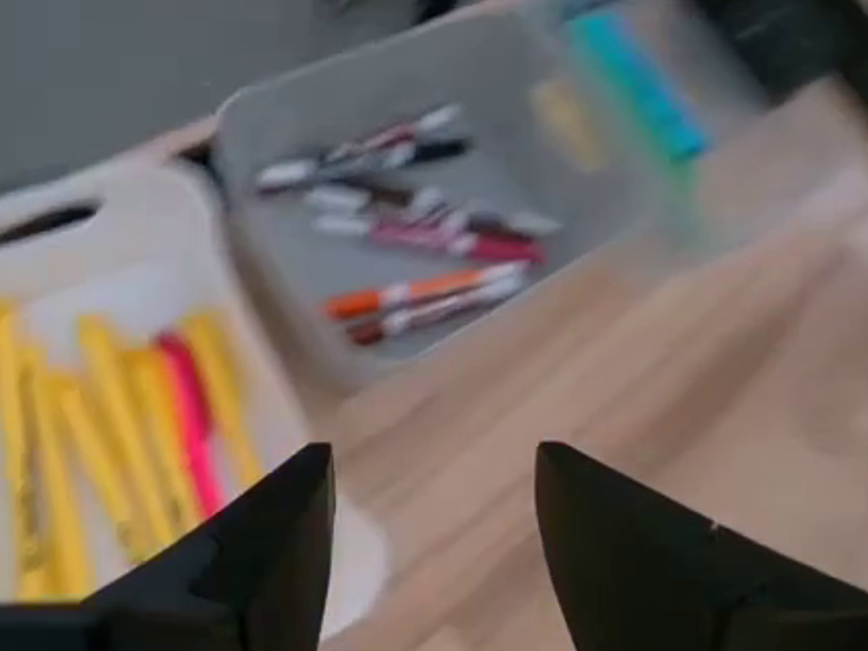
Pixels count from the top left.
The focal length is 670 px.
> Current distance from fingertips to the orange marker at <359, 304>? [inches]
9.7 inches
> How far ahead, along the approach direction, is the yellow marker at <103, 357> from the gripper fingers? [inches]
7.4 inches
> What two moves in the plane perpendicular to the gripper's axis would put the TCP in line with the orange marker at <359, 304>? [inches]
0.9 inches to the left / 1.4 inches down
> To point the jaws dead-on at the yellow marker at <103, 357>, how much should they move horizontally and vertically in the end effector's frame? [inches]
5.4 inches to the left / 1.8 inches down
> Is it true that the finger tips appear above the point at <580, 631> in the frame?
yes
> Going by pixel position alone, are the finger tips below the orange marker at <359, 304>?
yes
